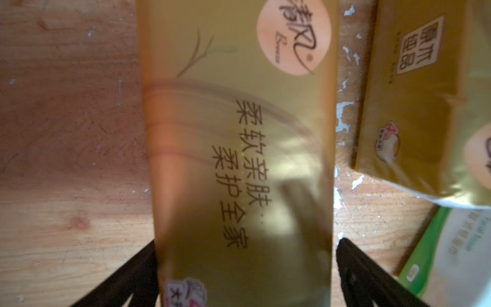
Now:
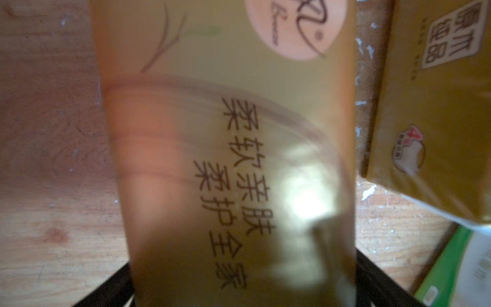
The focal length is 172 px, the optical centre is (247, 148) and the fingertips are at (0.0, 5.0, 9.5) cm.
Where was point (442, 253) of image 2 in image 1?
[422, 235]
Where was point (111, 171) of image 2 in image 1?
[130, 164]
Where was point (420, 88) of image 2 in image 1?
[395, 90]
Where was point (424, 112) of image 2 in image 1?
[399, 110]
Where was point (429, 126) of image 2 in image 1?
[403, 122]
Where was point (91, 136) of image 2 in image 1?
[113, 134]
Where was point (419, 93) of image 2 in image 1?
[395, 94]
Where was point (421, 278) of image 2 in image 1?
[405, 259]
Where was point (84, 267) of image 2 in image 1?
[104, 252]
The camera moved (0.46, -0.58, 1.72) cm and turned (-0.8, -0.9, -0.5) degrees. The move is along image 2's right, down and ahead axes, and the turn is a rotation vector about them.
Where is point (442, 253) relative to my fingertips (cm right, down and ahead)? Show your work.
In image 1: (422, 235)
Lens distortion: small
With the camera's turn undone = (422, 235) rotated by (0.8, 0.9, 0.5) degrees = (426, 235)
Disparity in y = 235 - 253 = -18 px
Pixels from centre = 235 - 148 = 87 px
Depth = (focal length × move down - pixels from centre × move ahead) / disparity = (172 × (-0.58) - 87 × 1.72) / (-18) = (-99.76 - 149.64) / (-18) = -249.4 / (-18) = 13.9 cm
Right of the camera ≈ 15.7 cm
Down from the camera ≈ 8.0 cm
Offset = (right, down, depth) - fingertips = (15.7, 8.0, 13.9) - (0.0, 5.0, 9.5) = (15.7, 3.0, 4.4) cm
Would the fingertips close on that exact spot? no
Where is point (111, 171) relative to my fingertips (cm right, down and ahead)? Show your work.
In image 1: (130, 164)
Lens distortion: small
With the camera's turn undone = (130, 164) rotated by (0.8, 0.9, 0.5) degrees = (134, 160)
Disparity in x = 134 - 111 = 23 px
Pixels from centre = 134 - 247 = -113 px
Depth = (focal length × move right - pixels from centre × move ahead) / disparity = (172 × 0.46 - (-113) × 1.72) / 23 = (79.12 - (-194.36)) / 23 = 273.48 / 23 = 11.9 cm
Right of the camera = (x - centre x) × depth / focal length = (111 - 247) × 11.9 / 172 = -9.4 cm
Down from the camera = (y - centre y) × depth / focal length = (171 - 148) × 11.9 / 172 = 1.6 cm
Offset = (right, down, depth) - fingertips = (-9.4, 1.6, 11.9) - (0.0, 5.0, 9.5) = (-9.4, -3.4, 2.4) cm
Would the fingertips close on that exact spot? no
